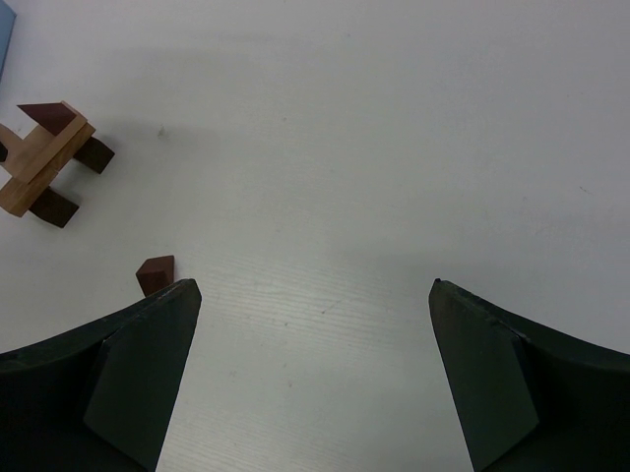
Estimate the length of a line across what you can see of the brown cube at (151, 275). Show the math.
True size ≈ 3.4 cm
Edge pixels: (139, 281), (173, 266)
Size in the image = √((173 - 139)² + (281 - 266)²) = 37 px
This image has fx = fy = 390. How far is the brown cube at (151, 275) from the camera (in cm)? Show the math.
Distance from the camera = focal length × true size / size in the image = 390 × 3.4 / 37 = 35.8 cm
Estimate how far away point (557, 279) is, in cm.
33.1
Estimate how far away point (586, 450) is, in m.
0.066
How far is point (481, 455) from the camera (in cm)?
10.3
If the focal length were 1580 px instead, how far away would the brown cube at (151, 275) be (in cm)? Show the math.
Distance from the camera = focal length × true size / size in the image = 1580 × 3.4 / 37 = 145.2 cm
